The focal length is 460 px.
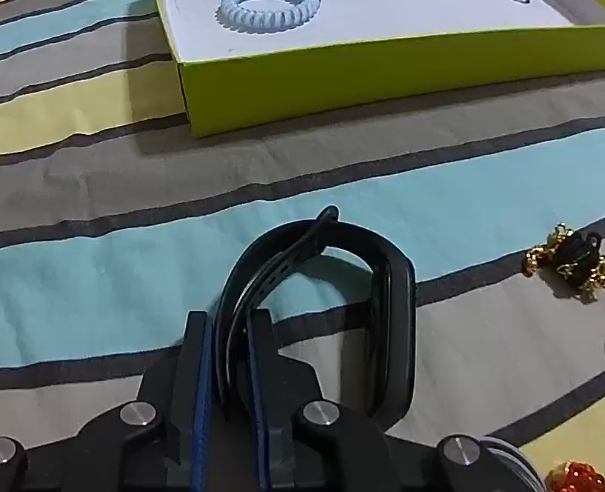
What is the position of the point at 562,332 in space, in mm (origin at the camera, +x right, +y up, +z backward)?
(87, -30, -132)

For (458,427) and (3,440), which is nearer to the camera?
(3,440)

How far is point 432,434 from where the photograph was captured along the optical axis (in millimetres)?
115

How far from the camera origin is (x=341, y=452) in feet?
0.236

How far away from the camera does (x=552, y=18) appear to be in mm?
247

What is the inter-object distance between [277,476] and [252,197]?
0.104m

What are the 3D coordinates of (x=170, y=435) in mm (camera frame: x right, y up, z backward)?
(-23, -36, -78)

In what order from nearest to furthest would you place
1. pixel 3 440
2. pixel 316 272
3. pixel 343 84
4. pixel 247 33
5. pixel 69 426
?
1. pixel 3 440
2. pixel 69 426
3. pixel 316 272
4. pixel 343 84
5. pixel 247 33

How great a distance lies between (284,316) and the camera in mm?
133

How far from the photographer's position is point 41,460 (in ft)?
0.218

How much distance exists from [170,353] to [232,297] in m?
0.025

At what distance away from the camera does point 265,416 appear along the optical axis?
84 mm

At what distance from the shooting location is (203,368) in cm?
9.8

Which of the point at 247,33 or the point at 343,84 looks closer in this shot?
the point at 343,84

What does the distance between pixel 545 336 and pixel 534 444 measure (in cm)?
3.6

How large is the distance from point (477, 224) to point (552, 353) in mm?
53

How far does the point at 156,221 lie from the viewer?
150 mm

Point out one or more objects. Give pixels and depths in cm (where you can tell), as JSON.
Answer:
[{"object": "green box", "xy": [407, 80], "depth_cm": 17.8}, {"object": "black band", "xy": [311, 303]}, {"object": "bedspread", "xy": [60, 193], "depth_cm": 15.5}, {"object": "blue coil", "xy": [271, 4], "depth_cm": 23.4}]
